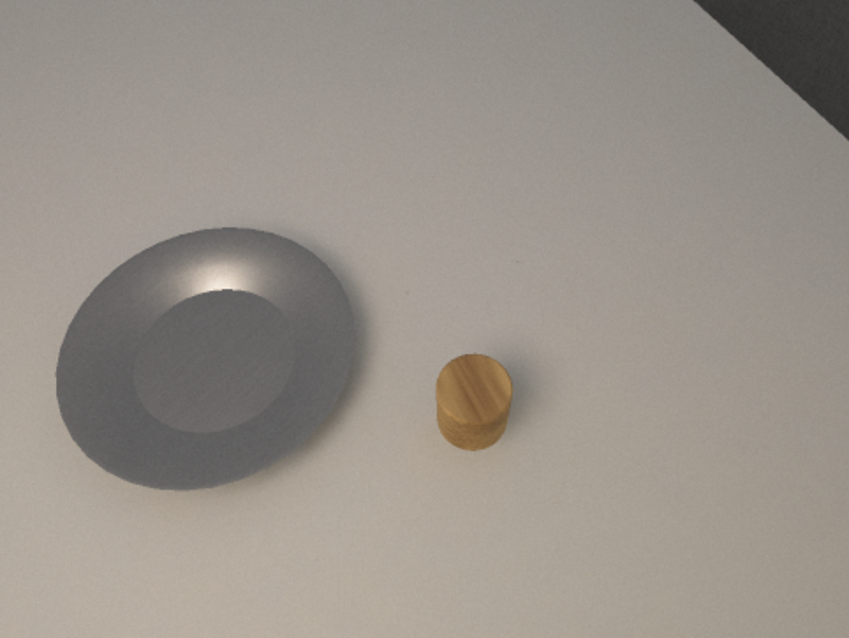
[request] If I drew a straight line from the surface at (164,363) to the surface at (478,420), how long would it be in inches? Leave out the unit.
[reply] 6.9
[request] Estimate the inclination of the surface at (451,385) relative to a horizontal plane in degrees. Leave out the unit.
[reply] 0
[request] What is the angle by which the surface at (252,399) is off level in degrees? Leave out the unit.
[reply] 0
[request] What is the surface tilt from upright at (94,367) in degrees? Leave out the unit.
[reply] 69
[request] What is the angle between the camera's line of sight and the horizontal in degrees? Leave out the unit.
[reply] 60
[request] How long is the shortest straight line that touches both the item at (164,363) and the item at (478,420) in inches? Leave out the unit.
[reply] 1.9
